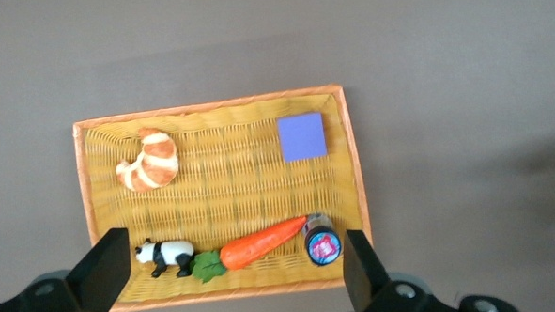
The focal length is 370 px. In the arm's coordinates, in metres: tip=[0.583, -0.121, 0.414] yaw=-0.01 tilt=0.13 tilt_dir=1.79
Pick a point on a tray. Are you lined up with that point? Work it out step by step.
Tray: pixel (84, 184)
Spot straight below the gripper: (261, 162)
Offset right in the image ≈ -0.256 m
Offset up in the image ≈ -0.023 m
Image right, in the arm's axes = (cos(yaw), sin(yaw)) = (cos(-0.01), sin(-0.01)) = (1.000, -0.010)
Image up, in the arm's axes = (-sin(yaw), cos(yaw)) = (0.010, 1.000)
Move = offset right · image right + offset up · image up = -0.256 · (1.000, -0.010) + (-0.023) · (0.010, 1.000) = (-0.256, -0.020) m
New position = tip + move = (0.583, -0.121) + (-0.256, -0.020) = (0.327, -0.141) m
Length of the move = √((-0.256)² + (-0.020)²) = 0.257 m
Lined up (within 0.02 m)? 0.257 ≥ 0.02, so no
